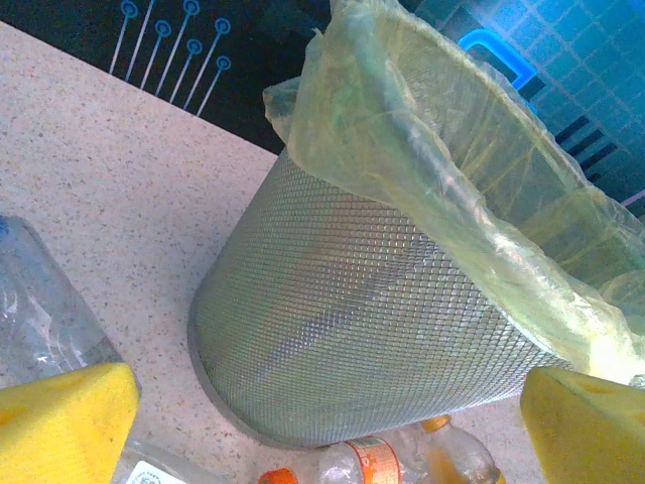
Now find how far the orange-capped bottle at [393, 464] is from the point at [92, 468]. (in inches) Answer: Roughly 11.9 inches.
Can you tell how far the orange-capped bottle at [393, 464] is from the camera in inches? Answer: 12.8 inches, roughly.
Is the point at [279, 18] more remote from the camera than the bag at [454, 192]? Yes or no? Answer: yes
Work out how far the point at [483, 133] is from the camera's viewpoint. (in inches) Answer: The depth is 13.6 inches.
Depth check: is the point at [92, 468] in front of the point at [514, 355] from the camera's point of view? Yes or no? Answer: yes
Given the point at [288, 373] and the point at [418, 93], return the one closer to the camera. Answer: Should be the point at [288, 373].
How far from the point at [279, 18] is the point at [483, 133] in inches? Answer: My estimate is 10.4 inches.
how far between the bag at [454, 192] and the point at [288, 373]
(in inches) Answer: ~6.6 inches
